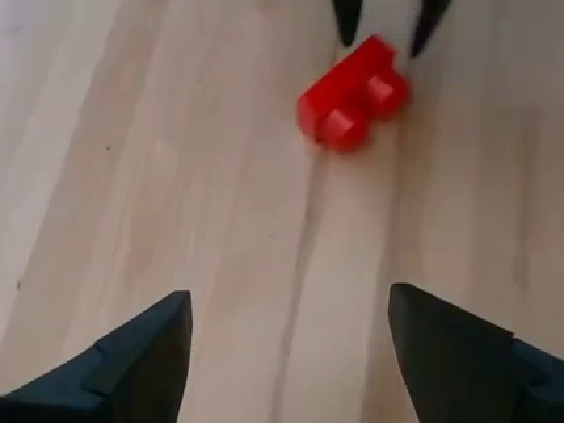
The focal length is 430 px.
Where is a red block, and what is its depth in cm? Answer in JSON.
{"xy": [361, 92], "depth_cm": 25.9}
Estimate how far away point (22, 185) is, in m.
0.33
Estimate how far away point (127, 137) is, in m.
0.32
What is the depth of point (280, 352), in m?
0.24
